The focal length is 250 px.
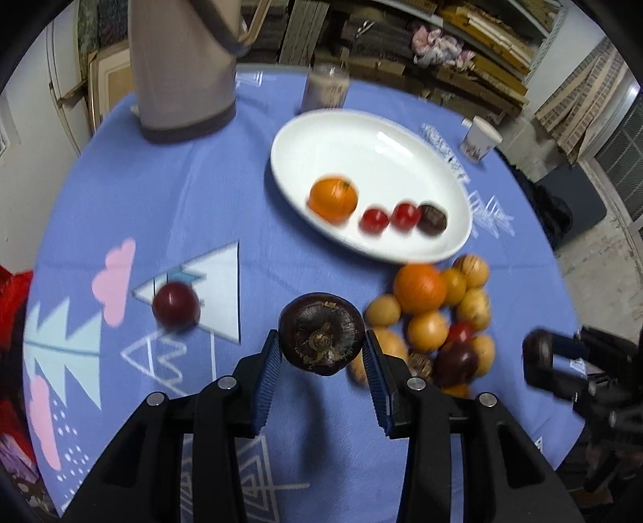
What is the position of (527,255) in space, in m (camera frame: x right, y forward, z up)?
(0.367, 0.332, 0.033)

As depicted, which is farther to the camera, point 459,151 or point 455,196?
point 459,151

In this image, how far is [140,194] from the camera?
0.726ft

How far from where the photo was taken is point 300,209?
210 mm

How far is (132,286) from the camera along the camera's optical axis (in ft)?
0.593

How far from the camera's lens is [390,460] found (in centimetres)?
16.6

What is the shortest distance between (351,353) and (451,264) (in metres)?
0.221

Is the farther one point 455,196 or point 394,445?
point 455,196

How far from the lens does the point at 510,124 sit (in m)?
1.121

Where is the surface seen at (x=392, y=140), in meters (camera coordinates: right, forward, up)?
(0.108, 0.335, 0.208)

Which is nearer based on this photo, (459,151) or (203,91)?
(203,91)

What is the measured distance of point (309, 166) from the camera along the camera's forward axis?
0.914ft

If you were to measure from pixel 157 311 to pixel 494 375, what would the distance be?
1.126 ft

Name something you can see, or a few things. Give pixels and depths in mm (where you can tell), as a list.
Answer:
- white oval plate (386, 132): 332 mm
- paper cup (478, 139): 370 mm
- dark red plum (175, 305): 157 mm
- can (325, 86): 276 mm
- dark fruit (432, 219): 255 mm
- beige jug (180, 68)

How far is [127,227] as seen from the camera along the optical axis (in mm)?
201

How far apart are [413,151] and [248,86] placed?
1.067 feet

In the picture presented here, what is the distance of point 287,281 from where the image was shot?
0.218 m

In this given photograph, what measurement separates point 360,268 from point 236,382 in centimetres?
18.1
